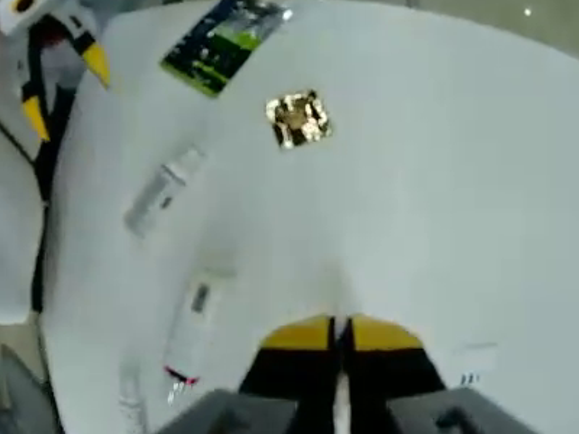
Comparing the point at <267, 5> and the point at <410, 245>, the smaller distance from the camera belongs to the point at <410, 245>.
The point at <298, 12> has a depth from the camera of 34.3 cm.
In camera coordinates, the point at <262, 104> has a depth of 33.2 cm.
The point at <256, 226> sits 31.8 cm from the camera.
The distance between the lens and the point at <421, 91> is 31.2 cm.
The point at <214, 249> lies at roughly 32.1 cm from the camera.
